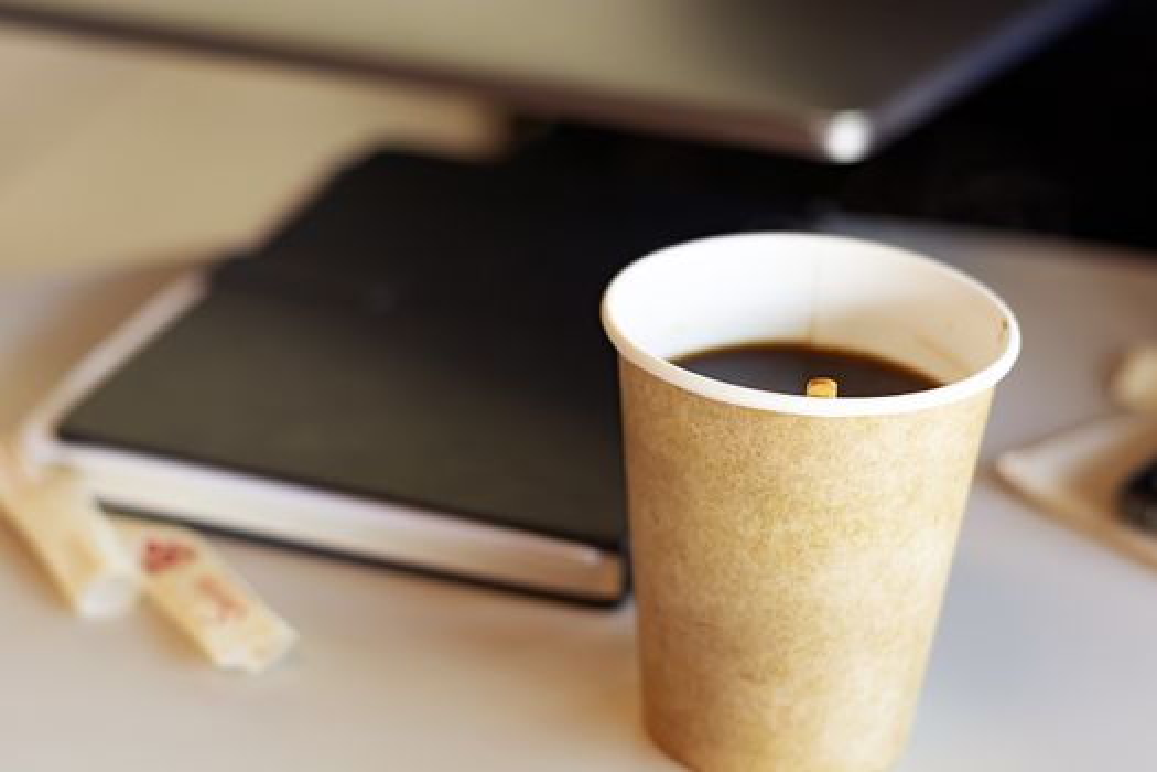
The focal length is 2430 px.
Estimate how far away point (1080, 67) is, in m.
0.83
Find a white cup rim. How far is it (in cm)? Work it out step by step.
Position in the image: (796, 400)
Endpoints: (602, 320), (1012, 360)
Span in pixels = sqrt((1012 - 602)^2 + (360 - 320)^2) = 412 px
True span: about 8.2 cm
Depth = focal length * true span / span in pixels = 2430 * 8.2 / 412 = 48.4 cm
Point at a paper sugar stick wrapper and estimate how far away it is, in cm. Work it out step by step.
Position in the image: (206, 596)
Endpoints: (117, 517), (276, 660)
Span in pixels = sqrt((276 - 117)^2 + (660 - 517)^2) = 214 px
True span: about 5.2 cm
Depth = focal length * true span / span in pixels = 2430 * 5.2 / 214 = 59.0 cm
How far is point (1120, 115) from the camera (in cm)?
82.7
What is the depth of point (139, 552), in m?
0.61
